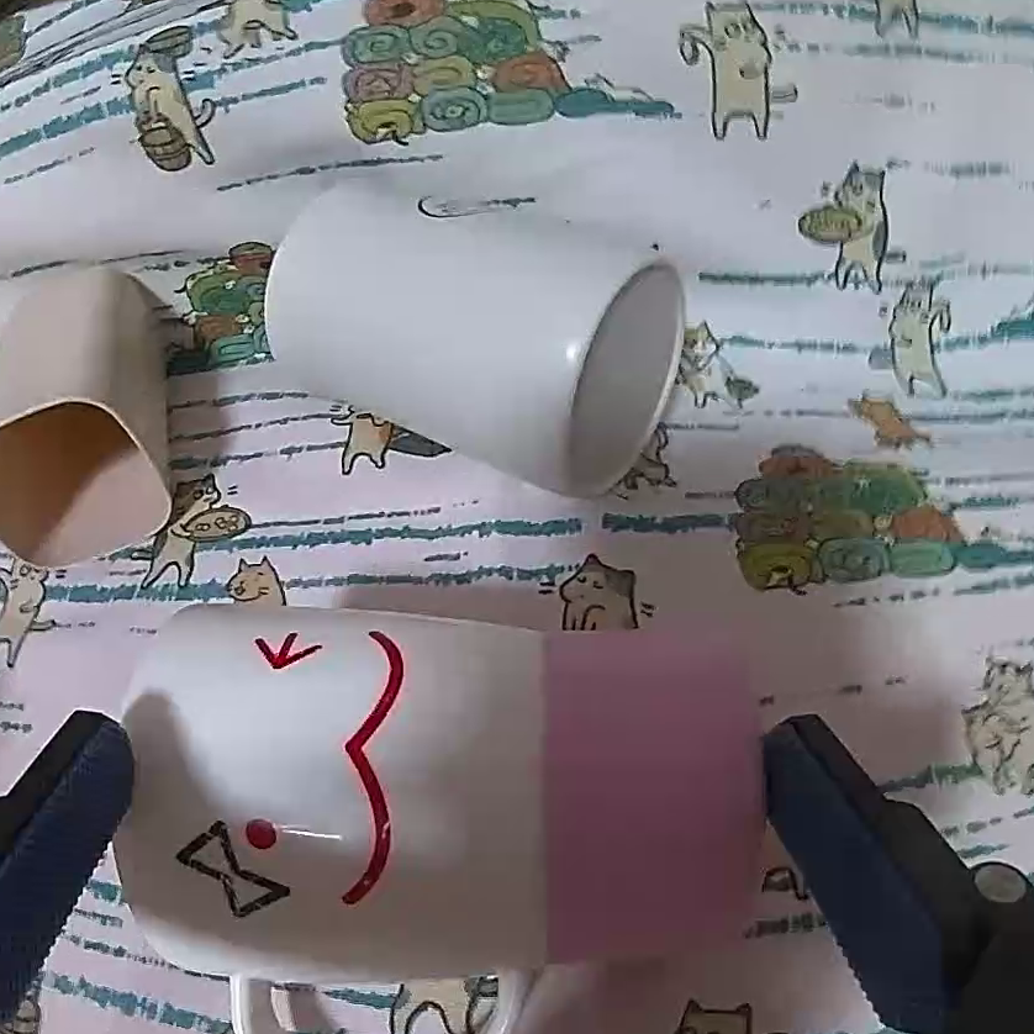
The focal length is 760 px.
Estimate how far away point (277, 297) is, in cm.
22.7
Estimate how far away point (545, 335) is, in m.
0.185
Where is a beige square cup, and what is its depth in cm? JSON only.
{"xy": [61, 467], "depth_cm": 27.3}
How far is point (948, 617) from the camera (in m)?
0.178
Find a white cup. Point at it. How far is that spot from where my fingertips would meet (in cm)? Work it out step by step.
Where the fingertips would meet: pixel (455, 709), depth ~ 12.9 cm
White cup: pixel (526, 344), depth ~ 18.9 cm
Ahead = object depth - fingertip depth = 18.9 - 12.9 = 6.0 cm
Right of the fingertips ~ 1.8 cm
Down from the fingertips ~ -7.6 cm
Total distance = sqrt(ahead**2 + right**2 + down**2) = sqrt(6.0**2 + 1.8**2 + (-7.6)**2) = 9.8 cm
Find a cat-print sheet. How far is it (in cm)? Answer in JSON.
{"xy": [911, 172], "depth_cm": 22.9}
